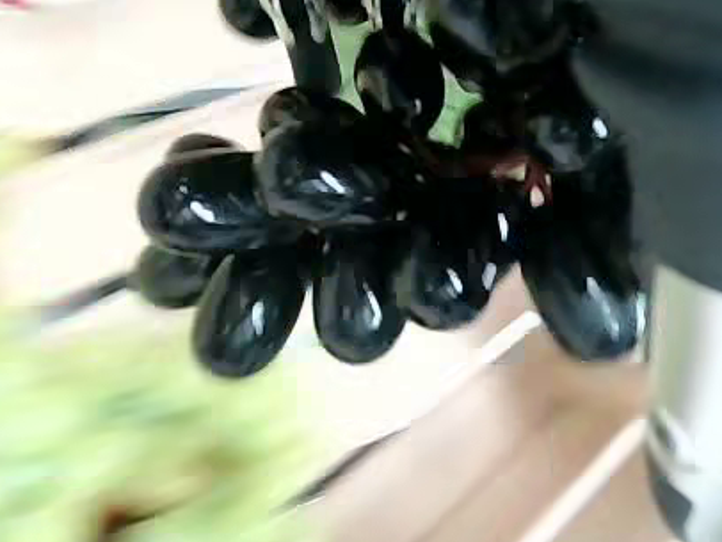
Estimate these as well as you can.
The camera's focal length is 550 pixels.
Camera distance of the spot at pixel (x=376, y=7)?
11.8 centimetres.
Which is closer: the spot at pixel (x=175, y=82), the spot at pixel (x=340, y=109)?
The spot at pixel (x=340, y=109).
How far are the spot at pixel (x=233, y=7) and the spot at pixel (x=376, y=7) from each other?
3.9 centimetres.
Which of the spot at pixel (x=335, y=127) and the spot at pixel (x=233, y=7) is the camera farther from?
The spot at pixel (x=233, y=7).
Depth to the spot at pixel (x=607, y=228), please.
9.8 centimetres.
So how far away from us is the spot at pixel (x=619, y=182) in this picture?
9.8 centimetres.
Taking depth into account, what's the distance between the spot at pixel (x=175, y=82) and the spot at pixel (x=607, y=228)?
29.4 centimetres.
